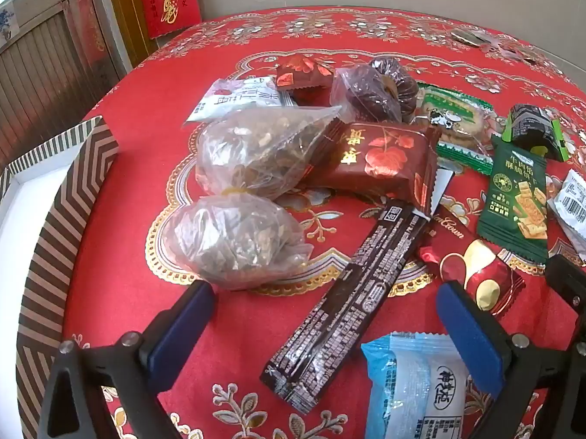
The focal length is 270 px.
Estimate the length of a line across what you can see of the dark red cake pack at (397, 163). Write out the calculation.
Real size ≈ 5.4 cm
Edges: (332, 148), (436, 172)
Size in pixels = √((436 - 332)² + (172 - 148)²) = 107 px
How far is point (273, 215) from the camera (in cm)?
9.9
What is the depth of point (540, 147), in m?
0.158
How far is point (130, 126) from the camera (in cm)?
20.1
